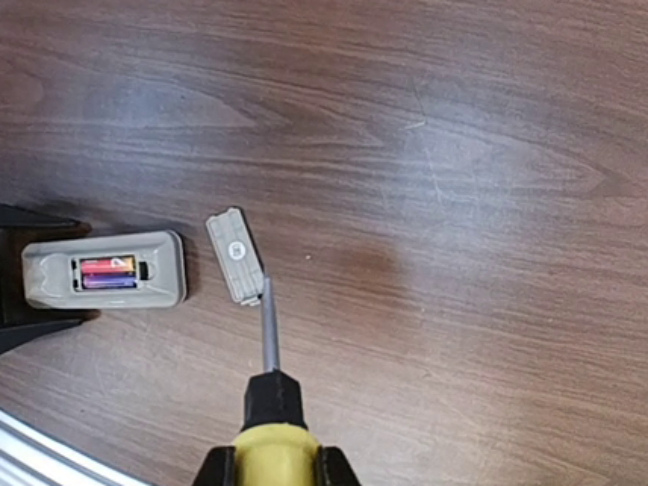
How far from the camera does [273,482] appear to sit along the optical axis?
0.262ft

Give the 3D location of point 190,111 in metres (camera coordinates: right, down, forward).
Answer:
(-0.089, -0.087, 0.326)

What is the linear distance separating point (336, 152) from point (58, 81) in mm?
226

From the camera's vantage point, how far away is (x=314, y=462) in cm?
9.0

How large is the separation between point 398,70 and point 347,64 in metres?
0.033

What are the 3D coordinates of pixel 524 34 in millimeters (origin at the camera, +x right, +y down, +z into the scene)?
(129, -127, 289)

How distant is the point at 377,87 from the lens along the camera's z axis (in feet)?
1.003

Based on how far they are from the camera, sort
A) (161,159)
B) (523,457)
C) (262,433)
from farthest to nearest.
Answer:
(161,159) → (523,457) → (262,433)

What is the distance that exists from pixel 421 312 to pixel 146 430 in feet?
0.684

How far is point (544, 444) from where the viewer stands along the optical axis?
0.960 feet

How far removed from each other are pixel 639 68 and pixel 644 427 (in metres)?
0.229

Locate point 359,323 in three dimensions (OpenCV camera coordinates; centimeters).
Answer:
(2.2, 4.9, 31.1)

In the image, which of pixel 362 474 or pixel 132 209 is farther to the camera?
pixel 132 209

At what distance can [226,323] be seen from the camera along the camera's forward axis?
1.068 feet

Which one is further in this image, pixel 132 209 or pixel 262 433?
pixel 132 209

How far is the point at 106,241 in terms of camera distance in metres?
0.320

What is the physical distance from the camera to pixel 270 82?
1.039ft

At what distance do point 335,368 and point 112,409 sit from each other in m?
0.168

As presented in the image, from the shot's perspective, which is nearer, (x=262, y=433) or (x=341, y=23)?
(x=262, y=433)

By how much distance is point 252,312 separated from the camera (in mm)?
322

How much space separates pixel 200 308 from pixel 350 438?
0.422 ft

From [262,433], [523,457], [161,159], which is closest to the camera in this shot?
[262,433]

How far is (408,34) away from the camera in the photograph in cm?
30.1
